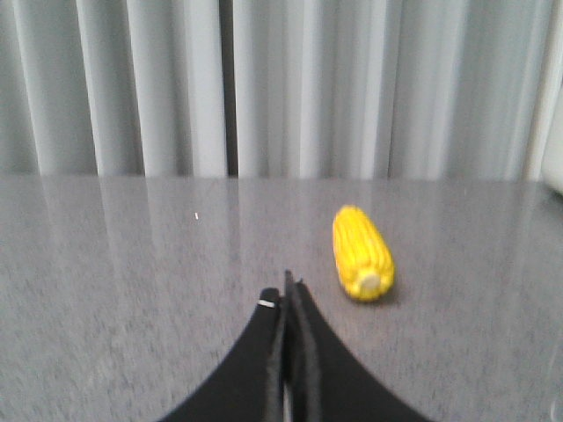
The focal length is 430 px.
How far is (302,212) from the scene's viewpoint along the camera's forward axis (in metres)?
0.615

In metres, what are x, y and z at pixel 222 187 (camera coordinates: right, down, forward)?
(-0.096, -0.022, 0.731)

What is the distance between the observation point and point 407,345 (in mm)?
332

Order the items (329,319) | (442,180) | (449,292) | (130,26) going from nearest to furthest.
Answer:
(329,319)
(449,292)
(130,26)
(442,180)

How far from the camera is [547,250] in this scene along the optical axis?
49.6 cm

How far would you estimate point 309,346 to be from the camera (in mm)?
82

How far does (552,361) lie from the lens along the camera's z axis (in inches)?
12.38

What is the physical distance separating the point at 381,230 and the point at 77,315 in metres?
0.355

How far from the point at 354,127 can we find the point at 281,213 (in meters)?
0.236

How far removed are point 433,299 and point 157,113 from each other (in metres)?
0.573

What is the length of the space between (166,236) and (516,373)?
1.265ft

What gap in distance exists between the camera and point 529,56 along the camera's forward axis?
69.9 centimetres

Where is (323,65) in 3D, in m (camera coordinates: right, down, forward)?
(0.072, -0.220, 0.705)

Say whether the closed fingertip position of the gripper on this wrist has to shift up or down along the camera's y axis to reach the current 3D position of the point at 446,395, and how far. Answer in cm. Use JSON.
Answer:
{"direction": "down", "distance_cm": 9.5}

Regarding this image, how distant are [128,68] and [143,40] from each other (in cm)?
6.0

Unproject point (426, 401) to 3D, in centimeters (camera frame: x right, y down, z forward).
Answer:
(9.5, 12.9, 28.0)

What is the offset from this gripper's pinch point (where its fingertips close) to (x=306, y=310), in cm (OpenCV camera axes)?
(0.3, -0.7, -2.0)

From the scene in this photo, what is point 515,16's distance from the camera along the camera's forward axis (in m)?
0.684

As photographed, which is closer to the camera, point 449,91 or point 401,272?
point 401,272

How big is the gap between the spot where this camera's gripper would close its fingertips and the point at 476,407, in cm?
22.3

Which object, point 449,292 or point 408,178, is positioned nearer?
point 449,292

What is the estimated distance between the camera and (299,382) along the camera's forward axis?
7.4cm

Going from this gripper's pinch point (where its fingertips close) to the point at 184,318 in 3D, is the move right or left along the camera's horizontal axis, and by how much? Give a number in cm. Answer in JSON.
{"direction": "left", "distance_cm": 8.2}

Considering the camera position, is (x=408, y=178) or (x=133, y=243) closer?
(x=133, y=243)

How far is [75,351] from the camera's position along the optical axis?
326 mm

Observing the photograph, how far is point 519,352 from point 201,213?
0.416 meters

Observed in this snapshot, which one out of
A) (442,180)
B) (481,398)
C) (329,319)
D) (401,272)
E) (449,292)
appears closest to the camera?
(481,398)
